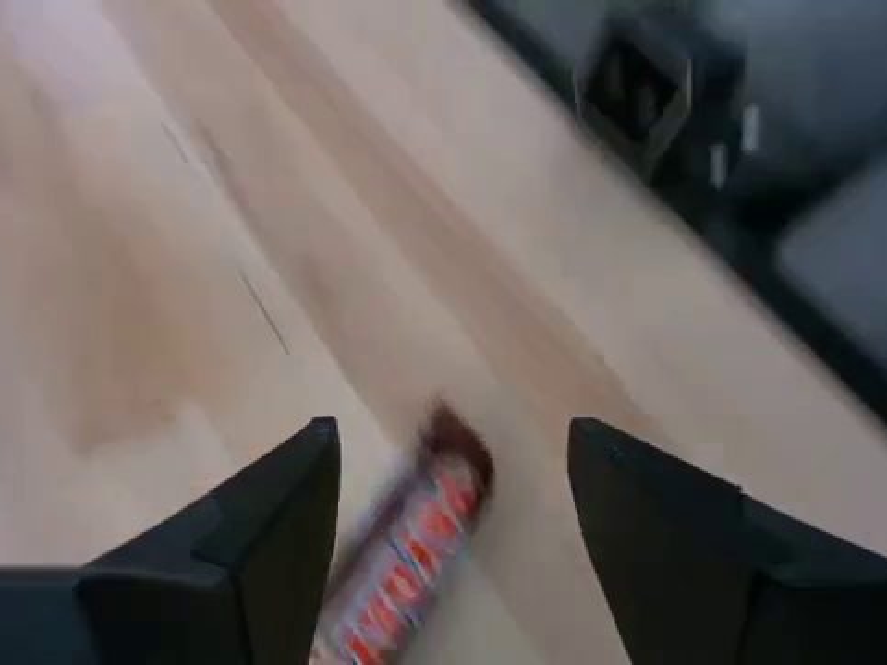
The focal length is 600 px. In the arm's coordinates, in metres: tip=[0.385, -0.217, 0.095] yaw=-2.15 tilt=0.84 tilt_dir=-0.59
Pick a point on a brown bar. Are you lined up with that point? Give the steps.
Brown bar: at (413, 551)
Going straight down, the gripper lands at: (435, 517)
Offset right in the image ~ -0.006 m
Offset up in the image ~ -0.009 m
Image right, in the arm's axes = (cos(yaw), sin(yaw)) = (cos(-2.15), sin(-2.15)) = (-0.547, -0.837)
Image up, in the arm's axes = (-sin(yaw), cos(yaw)) = (0.837, -0.547)
Move = offset right * image right + offset up * image up = -0.006 * (-0.547, -0.837) + (-0.009) * (0.837, -0.547) = (-0.004, 0.010) m
Target = tip + move = (0.385, -0.217) + (-0.004, 0.010) = (0.381, -0.207) m
Length of the move = sqrt((-0.004)**2 + 0.010**2) = 0.011 m
Lined up (within 0.02 m)? 0.011 < 0.02, so yes
